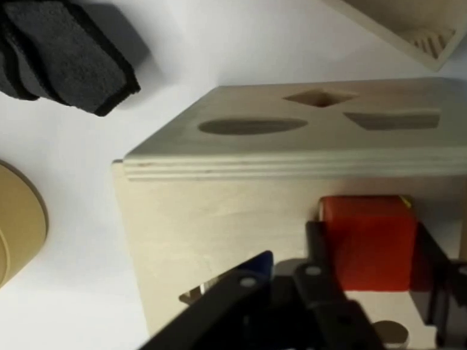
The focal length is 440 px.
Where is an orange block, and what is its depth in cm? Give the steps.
Position in the image: (370, 250)
Edge pixels: (369, 196), (369, 291)
Size in the image = 291 − 196 = 95 px
Real size ≈ 3.5 cm
Depth = focal length × real size / size in the image = 440 × 3.5 / 95 = 16.2 cm
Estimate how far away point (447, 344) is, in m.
0.124
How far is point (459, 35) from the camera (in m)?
0.204
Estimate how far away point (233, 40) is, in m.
0.270
